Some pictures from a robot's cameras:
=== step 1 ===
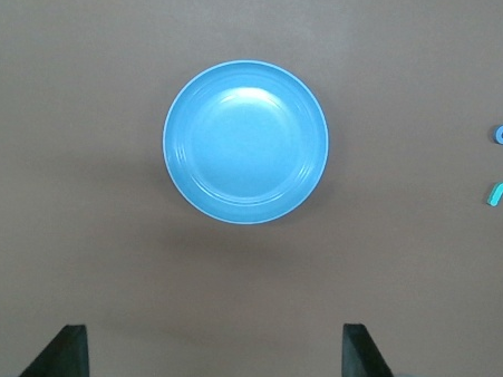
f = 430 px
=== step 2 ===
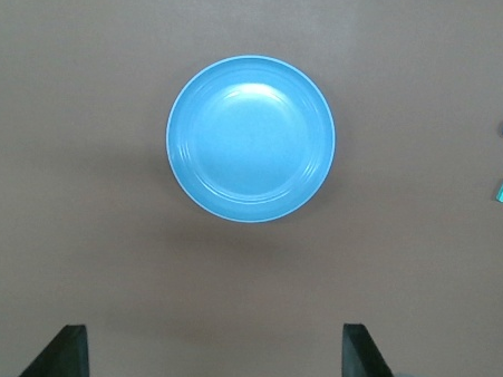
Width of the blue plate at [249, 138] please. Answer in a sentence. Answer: The estimated width of the blue plate at [249, 138] is 0.197 m.
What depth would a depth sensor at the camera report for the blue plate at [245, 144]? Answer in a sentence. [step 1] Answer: The camera is separated from the blue plate at [245, 144] by 0.534 m.
